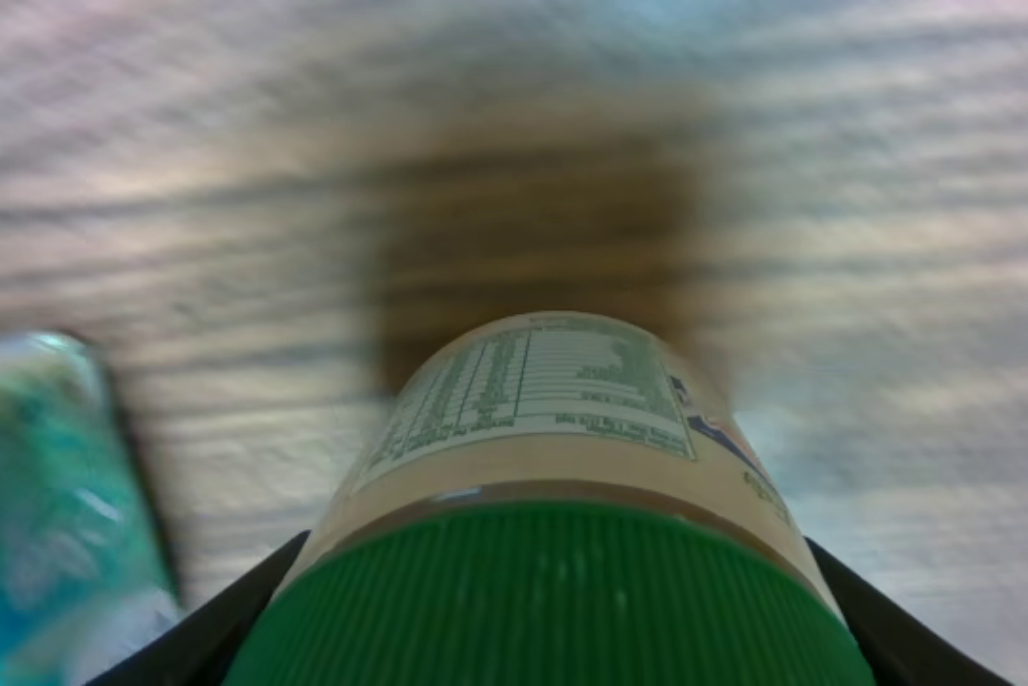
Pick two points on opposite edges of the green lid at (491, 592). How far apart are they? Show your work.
Actual size ≈ 5.2 cm
Endpoints: (282, 593), (805, 592)
Size in pixels = sqrt((805 - 282)^2 + (593 - 592)^2) = 523 px
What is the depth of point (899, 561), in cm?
12.9
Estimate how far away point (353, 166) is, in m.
0.105
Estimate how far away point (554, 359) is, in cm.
8.9
